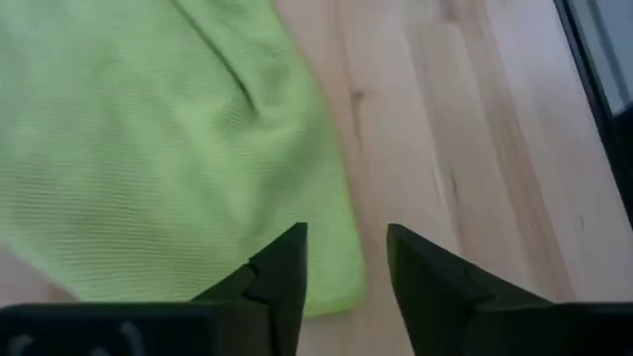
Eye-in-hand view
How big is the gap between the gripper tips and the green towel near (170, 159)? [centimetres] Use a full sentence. Measured from the fingertips, the green towel is 9.0 cm away.
